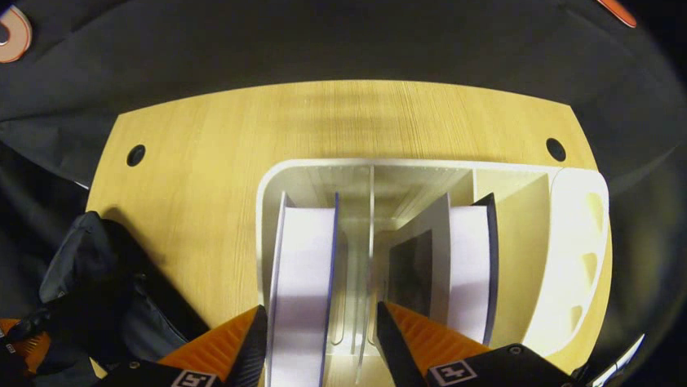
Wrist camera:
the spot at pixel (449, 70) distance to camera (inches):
15.2
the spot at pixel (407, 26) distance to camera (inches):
11.2
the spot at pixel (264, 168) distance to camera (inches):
16.0
